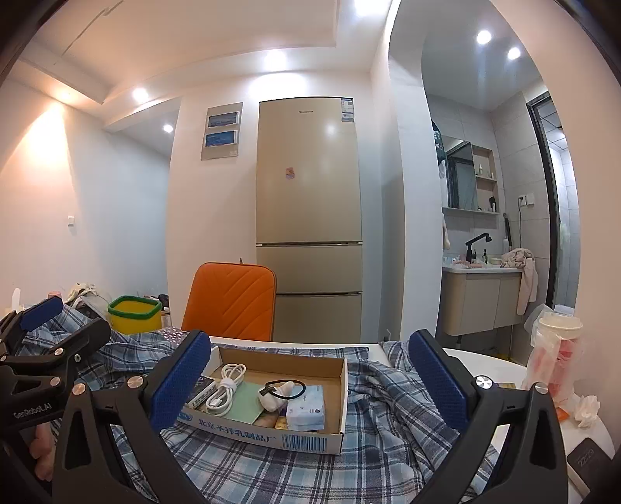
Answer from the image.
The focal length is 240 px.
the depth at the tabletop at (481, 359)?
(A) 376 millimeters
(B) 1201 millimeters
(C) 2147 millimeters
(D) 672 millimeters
A
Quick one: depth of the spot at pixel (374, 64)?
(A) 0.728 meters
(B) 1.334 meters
B
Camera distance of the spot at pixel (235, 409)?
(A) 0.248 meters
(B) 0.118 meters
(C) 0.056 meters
A
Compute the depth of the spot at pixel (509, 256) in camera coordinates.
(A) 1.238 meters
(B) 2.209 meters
A
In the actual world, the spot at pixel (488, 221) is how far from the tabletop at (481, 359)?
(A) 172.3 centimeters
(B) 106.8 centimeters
A
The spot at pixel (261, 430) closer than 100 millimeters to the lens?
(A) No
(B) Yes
A
